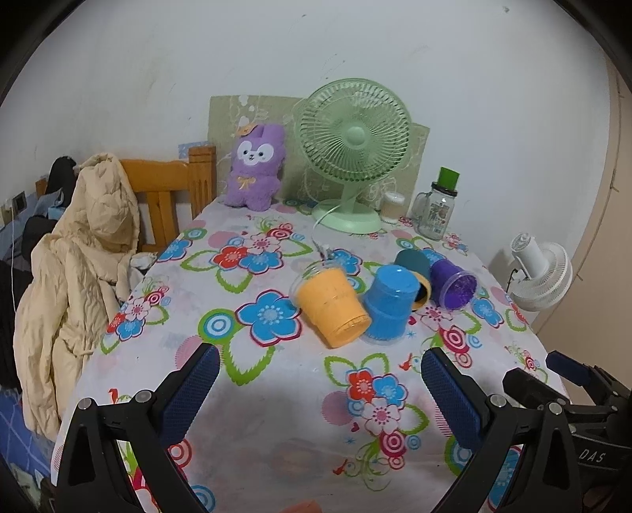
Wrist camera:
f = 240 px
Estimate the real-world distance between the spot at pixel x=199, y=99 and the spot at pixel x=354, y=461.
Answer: 79.1 centimetres
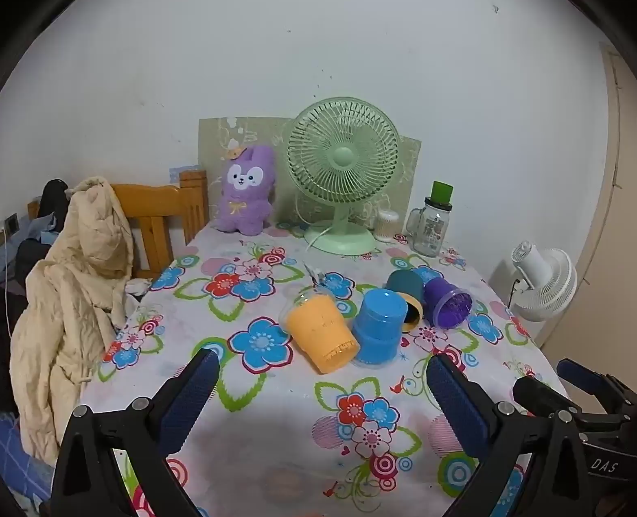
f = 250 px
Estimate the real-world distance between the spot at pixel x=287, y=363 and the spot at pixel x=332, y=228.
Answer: 37.3 centimetres
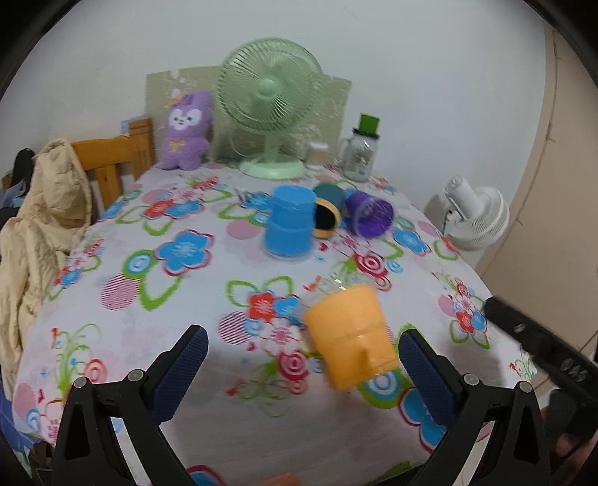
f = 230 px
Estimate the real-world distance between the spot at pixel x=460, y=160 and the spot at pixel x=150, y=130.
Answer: 111.7 centimetres
